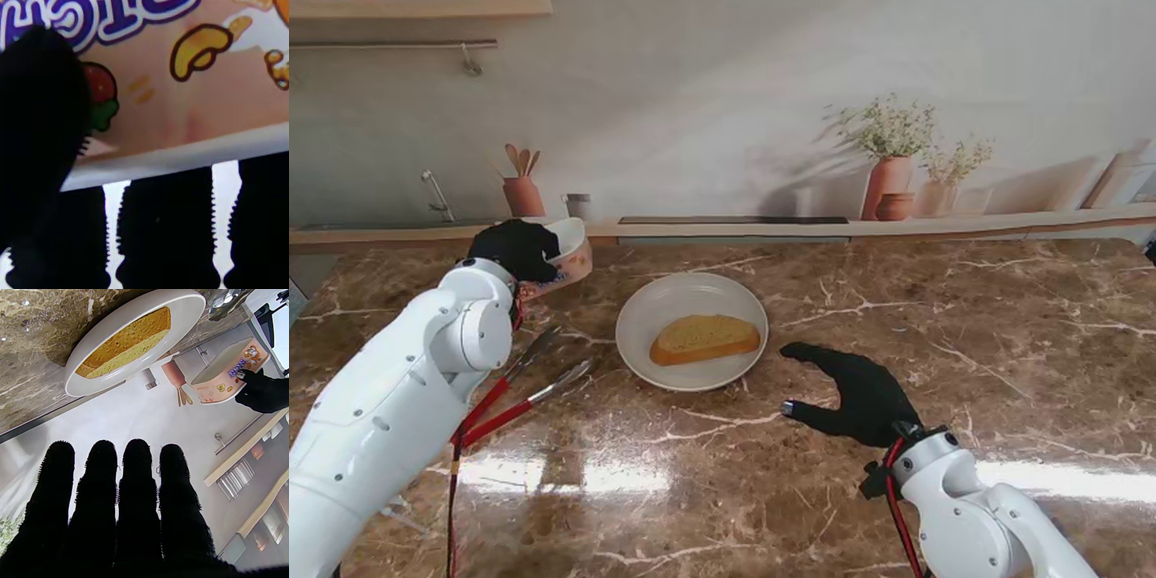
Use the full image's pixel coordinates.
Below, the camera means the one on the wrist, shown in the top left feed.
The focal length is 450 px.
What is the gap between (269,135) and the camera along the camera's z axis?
0.09 meters

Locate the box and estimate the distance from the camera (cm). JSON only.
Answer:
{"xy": [268, 6], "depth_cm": 9.4}

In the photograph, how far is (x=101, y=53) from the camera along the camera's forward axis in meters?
0.11

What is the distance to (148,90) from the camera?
0.10 m

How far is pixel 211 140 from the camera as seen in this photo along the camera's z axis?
97 millimetres

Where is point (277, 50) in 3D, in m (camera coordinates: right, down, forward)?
(0.027, -0.019, 0.093)

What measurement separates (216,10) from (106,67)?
0.03 meters

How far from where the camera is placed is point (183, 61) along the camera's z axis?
0.326 feet

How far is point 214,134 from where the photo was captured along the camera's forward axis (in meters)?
0.10

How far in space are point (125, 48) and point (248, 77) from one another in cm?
2.8

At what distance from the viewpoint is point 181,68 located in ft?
0.33

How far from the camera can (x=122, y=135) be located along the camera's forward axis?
104 millimetres

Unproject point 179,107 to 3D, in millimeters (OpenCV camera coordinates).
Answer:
(8, -8, 99)

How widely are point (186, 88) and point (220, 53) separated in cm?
1.0
